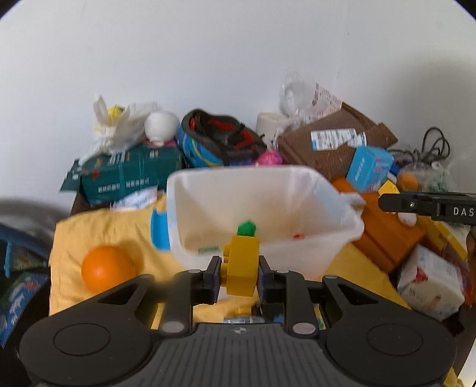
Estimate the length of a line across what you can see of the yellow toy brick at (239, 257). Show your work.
True size ≈ 3.9 cm
Opposite edges: (237, 295), (241, 236)
Size in pixels = √((241 - 237)² + (295 - 236)²) = 59 px
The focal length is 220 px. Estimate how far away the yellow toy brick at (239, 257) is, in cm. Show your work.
Depth = focal length · true size / size in pixels = 220 · 3.9 / 59 = 14.5 cm
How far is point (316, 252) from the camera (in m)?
0.305
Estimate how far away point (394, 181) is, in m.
0.453
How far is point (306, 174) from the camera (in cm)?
41.3
